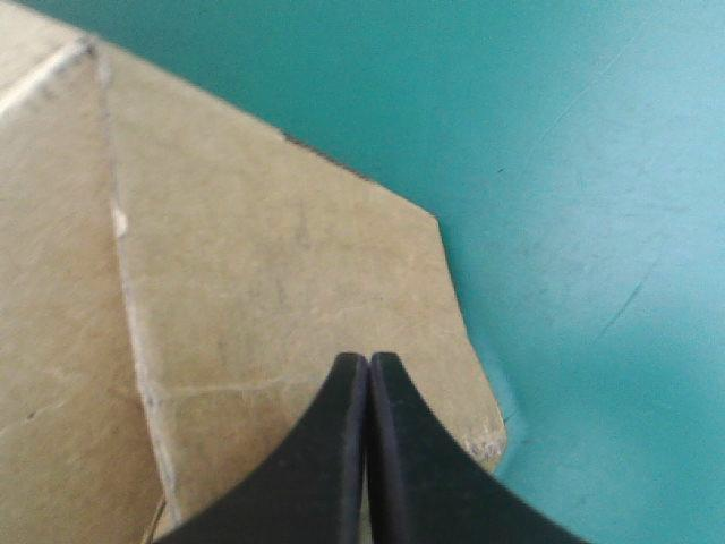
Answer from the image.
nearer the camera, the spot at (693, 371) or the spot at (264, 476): spot at (264, 476)
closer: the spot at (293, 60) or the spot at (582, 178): spot at (582, 178)
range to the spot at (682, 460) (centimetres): 22.4
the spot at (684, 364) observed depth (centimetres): 22.8
